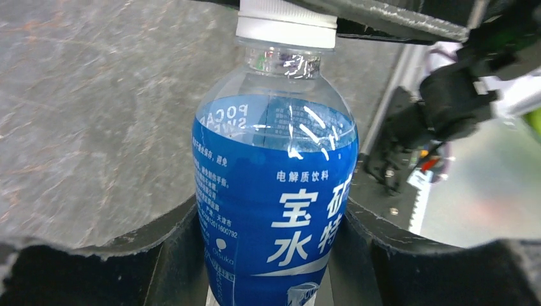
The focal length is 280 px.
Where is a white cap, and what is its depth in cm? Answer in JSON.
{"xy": [275, 21], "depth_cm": 7.9}
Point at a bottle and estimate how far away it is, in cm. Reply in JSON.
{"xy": [275, 139], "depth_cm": 7.5}
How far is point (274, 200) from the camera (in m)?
0.077
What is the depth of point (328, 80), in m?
0.440
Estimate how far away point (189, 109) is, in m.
0.331
